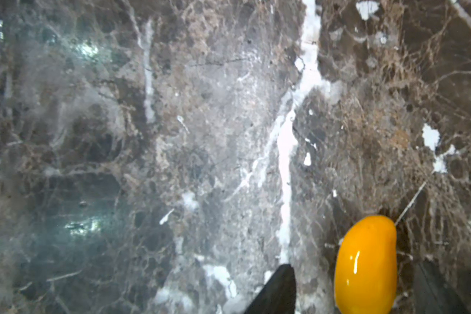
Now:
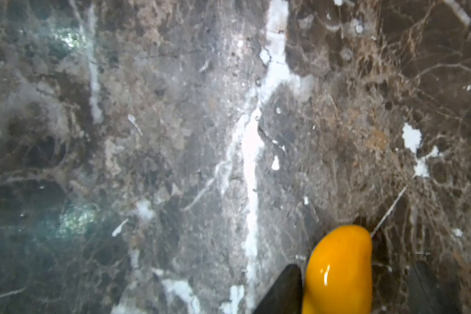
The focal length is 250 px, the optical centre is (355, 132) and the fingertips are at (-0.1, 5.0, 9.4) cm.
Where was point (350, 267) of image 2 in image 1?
[377, 253]
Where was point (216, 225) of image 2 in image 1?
[253, 215]
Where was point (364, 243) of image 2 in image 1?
[389, 232]
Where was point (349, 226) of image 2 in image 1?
[376, 216]
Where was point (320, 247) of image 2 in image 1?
[350, 234]
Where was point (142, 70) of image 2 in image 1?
[191, 76]
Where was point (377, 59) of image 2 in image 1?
[399, 67]
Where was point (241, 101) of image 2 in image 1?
[278, 104]
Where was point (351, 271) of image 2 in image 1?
[378, 257]
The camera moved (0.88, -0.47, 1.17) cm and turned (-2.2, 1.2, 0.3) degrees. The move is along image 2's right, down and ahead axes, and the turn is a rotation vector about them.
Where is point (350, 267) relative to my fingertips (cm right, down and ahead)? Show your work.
Match in image 1: (377, 253)
Lens distortion: small
Without the rotation = (377, 253) rotated by (2.2, -1.2, -0.3) degrees = (372, 241)
Disparity in y = 241 - 267 = -26 px
Pixels from centre = 241 - 132 = 109 px
Depth = (focal length · move down - pixels from centre · move ahead) / disparity = (250 · (-0.47) - 109 · 1.17) / (-26) = (-117.5 - 127.53) / (-26) = -245.03 / (-26) = 9.4 cm
Right of the camera ≈ -0.2 cm
Down from the camera ≈ 4.8 cm
Offset = (right, down, depth) - fingertips = (-0.2, 4.8, 9.4) - (-0.1, 5.0, 9.4) = (-0.1, -0.2, 0.0) cm
Between the fingers? yes
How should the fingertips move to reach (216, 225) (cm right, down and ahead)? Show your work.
Match in image 1: (253, 215)
Lens distortion: small
Without the rotation = (253, 215) rotated by (2.2, -1.2, -0.3) degrees = (249, 206)
Disparity in x = 249 - 216 = 33 px
Pixels from centre = 249 - 355 = -106 px
Depth = (focal length · move right - pixels from centre · move ahead) / disparity = (250 · 0.88 - (-106) · 1.17) / 33 = (220 - (-124.02)) / 33 = 344.02 / 33 = 10.4 cm
Right of the camera ≈ -5.8 cm
Down from the camera ≈ 3.7 cm
Offset = (right, down, depth) - fingertips = (-5.8, 3.7, 10.4) - (-0.1, 5.0, 9.4) = (-5.7, -1.3, 1.0) cm
Between the fingers? no
